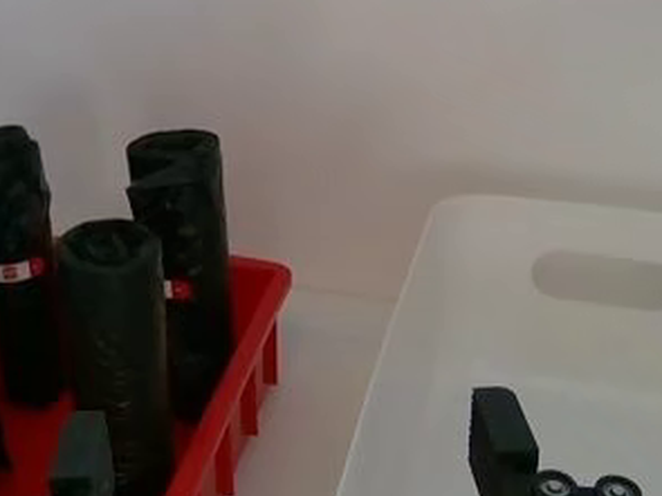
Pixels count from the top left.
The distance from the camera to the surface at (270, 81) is 57.1 cm.
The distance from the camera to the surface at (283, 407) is 51.8 cm.
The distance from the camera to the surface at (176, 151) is 43.2 cm.
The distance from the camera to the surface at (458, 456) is 47.7 cm.
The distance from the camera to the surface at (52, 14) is 58.0 cm.
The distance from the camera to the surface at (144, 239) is 35.3 cm.
